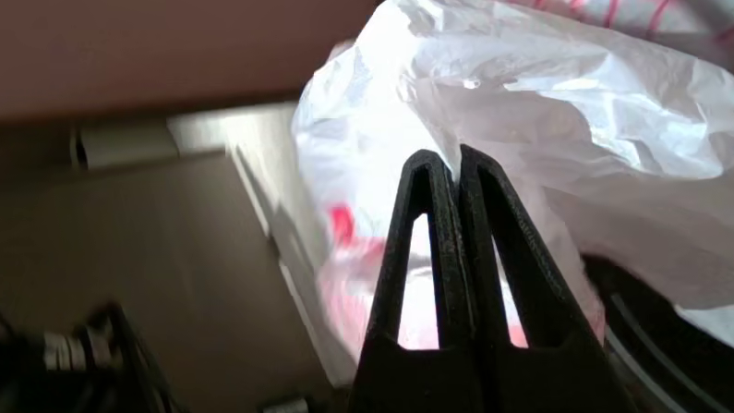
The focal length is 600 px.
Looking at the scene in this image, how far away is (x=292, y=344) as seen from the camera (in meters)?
1.307

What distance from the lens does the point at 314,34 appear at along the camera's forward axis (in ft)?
2.612

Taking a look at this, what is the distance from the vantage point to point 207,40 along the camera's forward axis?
29.45 inches

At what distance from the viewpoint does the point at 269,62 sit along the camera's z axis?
79.1 cm

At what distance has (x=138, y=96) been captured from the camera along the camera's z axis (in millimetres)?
747

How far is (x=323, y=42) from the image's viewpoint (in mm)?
804

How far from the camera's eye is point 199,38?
744mm

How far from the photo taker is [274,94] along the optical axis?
82.4cm
